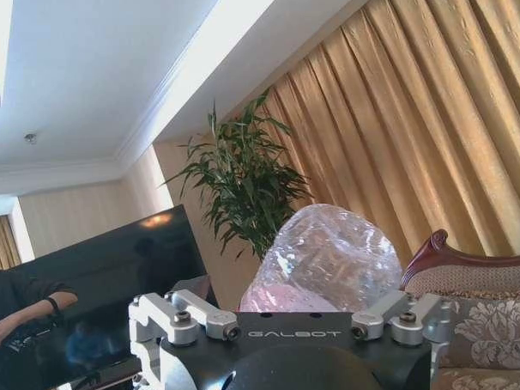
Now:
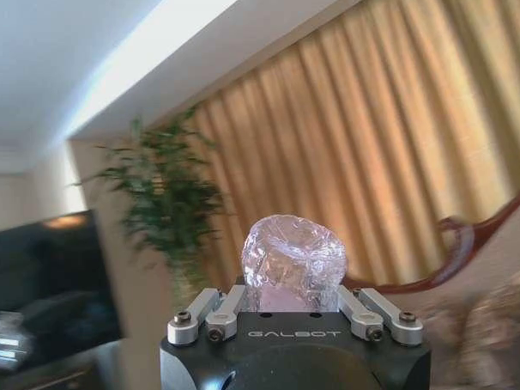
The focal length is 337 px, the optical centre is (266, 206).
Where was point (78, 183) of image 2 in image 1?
[166, 182]
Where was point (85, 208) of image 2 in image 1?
[173, 205]
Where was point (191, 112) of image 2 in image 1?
[263, 99]
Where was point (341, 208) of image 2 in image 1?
[432, 178]
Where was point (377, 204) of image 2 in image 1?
[475, 169]
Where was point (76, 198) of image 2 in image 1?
[166, 197]
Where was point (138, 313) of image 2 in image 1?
[231, 299]
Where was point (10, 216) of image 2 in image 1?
[114, 218]
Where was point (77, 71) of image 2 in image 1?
[154, 77]
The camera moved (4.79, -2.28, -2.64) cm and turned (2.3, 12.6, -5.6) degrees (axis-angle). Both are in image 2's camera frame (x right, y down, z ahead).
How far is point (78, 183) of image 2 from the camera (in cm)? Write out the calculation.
In image 1: (166, 182)
Lens distortion: small
With the camera's turn undone = (166, 182) rotated by (-2.3, -12.6, 5.6) degrees = (81, 180)
Shift in x = 81 − 78 = 3 px, too small to triangulate
Depth ≈ 261.2 cm
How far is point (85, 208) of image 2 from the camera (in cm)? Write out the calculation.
In image 1: (173, 205)
Lens distortion: small
With the camera's turn undone = (173, 205) rotated by (-2.3, -12.6, 5.6) degrees = (87, 205)
Shift in y = 205 − 208 = -3 px, too small to triangulate
Depth ≈ 260.2 cm
